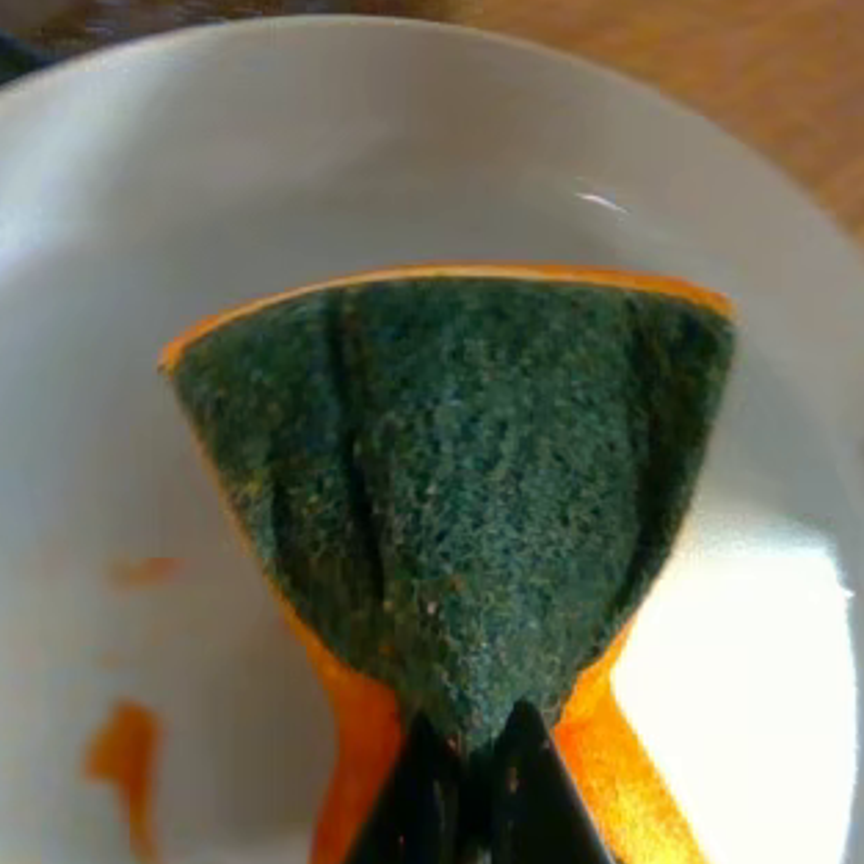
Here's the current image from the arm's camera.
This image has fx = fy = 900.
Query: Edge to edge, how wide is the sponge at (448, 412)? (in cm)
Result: 5.3 centimetres.
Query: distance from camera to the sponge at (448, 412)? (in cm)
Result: 9.4 centimetres.
